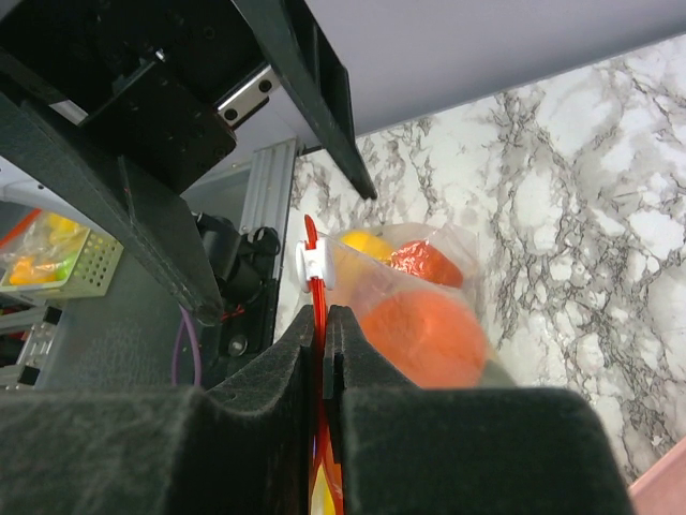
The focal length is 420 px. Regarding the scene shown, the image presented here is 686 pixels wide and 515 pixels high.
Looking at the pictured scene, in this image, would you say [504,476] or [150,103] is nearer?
[504,476]

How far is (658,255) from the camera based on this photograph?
0.411m

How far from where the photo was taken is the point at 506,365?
1.394 feet

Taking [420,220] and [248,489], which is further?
[420,220]

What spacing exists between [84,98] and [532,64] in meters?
0.608

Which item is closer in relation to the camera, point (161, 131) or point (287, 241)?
point (161, 131)

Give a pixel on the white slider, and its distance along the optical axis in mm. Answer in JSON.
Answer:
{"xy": [313, 261], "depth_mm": 124}

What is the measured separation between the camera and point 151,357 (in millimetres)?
650

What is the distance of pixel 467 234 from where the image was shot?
0.513m

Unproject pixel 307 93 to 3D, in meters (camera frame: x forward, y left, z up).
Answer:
(0.133, 0.012, 0.052)

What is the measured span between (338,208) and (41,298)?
623 millimetres

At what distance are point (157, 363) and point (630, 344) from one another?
0.611m

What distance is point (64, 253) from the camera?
746mm

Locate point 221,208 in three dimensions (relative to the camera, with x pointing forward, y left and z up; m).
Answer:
(0.758, 0.222, 0.091)

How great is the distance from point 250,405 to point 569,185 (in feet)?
1.686

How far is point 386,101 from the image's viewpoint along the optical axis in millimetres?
667

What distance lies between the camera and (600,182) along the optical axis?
1.546ft

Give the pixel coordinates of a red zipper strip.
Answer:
[313, 239]

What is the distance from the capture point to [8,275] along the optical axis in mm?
787
